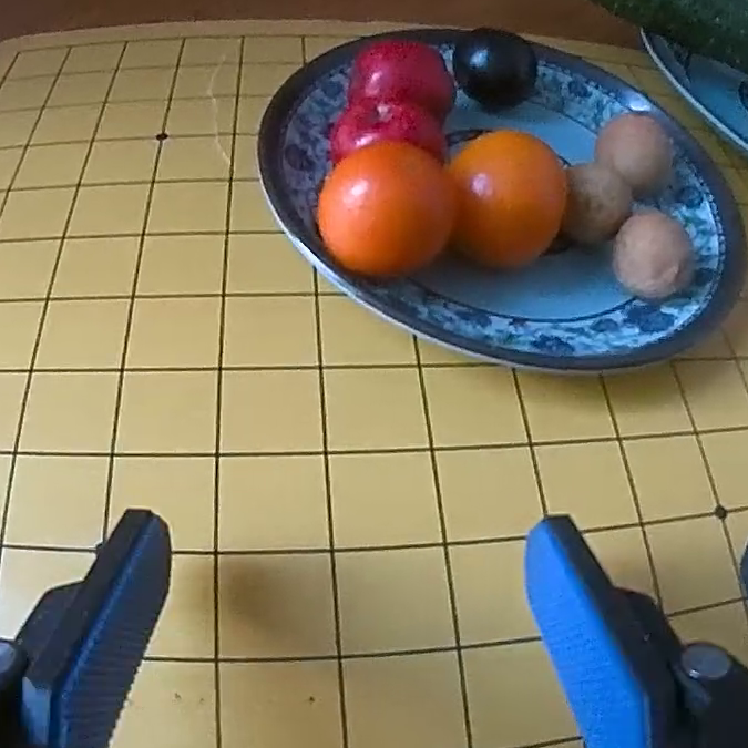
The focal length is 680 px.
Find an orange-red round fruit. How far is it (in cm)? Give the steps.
Position in the image: (387, 203)
Edges: (317, 208), (454, 208)
Apparent size = 454 - 317 = 137 px
Physical size ≈ 3.1 cm
Depth = focal length * physical size / apparent size = 680 * 3.1 / 137 = 15.4 cm
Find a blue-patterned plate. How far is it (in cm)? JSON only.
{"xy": [560, 314], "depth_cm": 16.9}
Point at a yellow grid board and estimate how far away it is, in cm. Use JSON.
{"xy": [80, 324], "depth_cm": 16.1}
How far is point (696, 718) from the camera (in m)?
0.063
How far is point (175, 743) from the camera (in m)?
0.108
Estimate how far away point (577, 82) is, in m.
0.225
